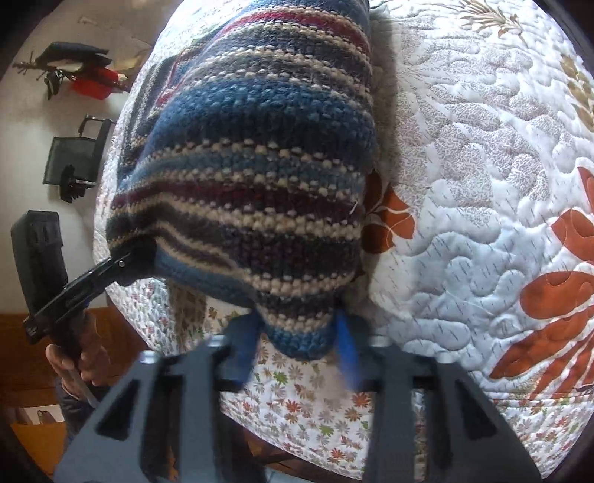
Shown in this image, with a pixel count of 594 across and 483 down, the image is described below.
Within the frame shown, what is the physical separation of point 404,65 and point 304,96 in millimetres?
110

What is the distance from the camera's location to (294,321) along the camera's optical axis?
100 mm

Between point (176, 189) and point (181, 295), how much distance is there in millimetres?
182

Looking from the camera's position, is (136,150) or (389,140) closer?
(389,140)

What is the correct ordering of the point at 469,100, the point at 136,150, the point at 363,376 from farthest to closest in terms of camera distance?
the point at 136,150
the point at 469,100
the point at 363,376

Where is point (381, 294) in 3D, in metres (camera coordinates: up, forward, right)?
(-0.029, 0.127, 0.049)

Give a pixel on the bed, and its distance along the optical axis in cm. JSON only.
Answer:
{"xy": [482, 185], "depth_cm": 9.2}

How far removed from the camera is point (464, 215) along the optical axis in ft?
0.326

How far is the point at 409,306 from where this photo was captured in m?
0.118

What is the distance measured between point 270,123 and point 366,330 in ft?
0.287

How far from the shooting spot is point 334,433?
137 millimetres

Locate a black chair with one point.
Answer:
(74, 151)

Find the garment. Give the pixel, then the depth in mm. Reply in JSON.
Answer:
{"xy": [257, 159], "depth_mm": 76}

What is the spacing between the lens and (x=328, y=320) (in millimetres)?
106

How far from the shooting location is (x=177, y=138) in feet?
0.256

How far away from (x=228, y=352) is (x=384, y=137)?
14.2 cm

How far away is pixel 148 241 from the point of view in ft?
0.527

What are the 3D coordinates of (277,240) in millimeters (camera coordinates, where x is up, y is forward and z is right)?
(1, 85, -8)

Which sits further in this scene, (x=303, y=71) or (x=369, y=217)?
(x=369, y=217)

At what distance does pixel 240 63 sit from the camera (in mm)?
70
